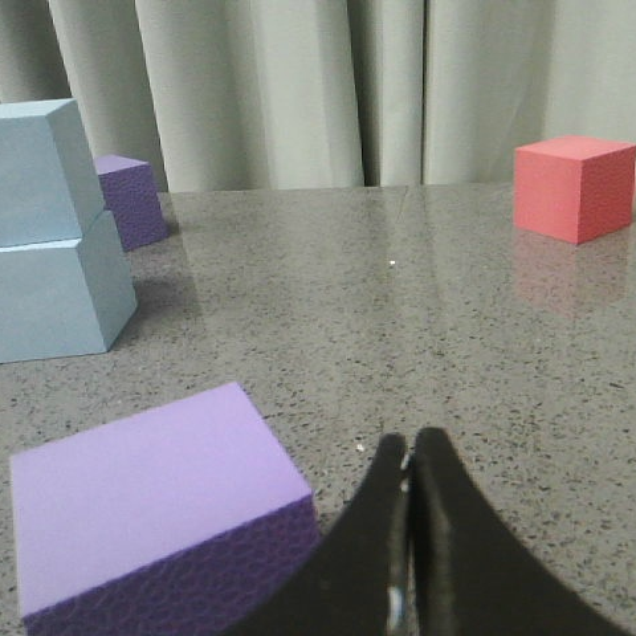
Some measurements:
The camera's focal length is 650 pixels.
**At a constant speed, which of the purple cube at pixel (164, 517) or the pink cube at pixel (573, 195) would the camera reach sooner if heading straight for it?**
The purple cube.

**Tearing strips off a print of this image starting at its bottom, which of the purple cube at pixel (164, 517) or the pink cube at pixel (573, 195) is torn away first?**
The purple cube.

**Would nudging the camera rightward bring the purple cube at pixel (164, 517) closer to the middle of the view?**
No.

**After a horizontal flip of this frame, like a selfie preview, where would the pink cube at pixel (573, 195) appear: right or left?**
Left.

